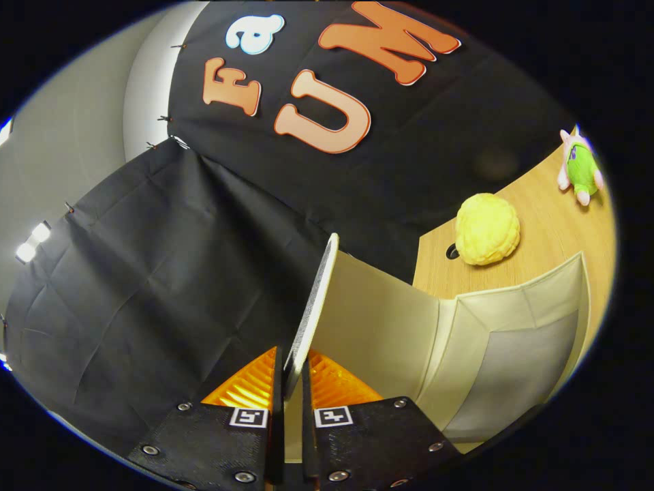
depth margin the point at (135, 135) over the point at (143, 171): 67.9 centimeters
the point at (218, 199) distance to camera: 87.3 centimeters
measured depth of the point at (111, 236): 60.9 centimeters
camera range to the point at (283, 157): 85.6 centimeters
